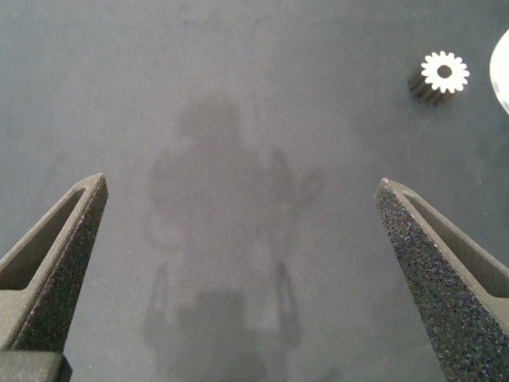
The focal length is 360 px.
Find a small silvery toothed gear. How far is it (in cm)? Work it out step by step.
Position in the image: (438, 80)
Edges: (421, 65), (459, 91)
Size in the image = sqrt((459 - 421)**2 + (91 - 65)**2) = 46 px
Physical size ~ 4.2 cm
Distance = focal length * physical size / size in the image = 360 * 4.2 / 46 = 32.9 cm
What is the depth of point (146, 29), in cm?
36.5
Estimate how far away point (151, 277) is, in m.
0.313
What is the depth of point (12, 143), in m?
0.341
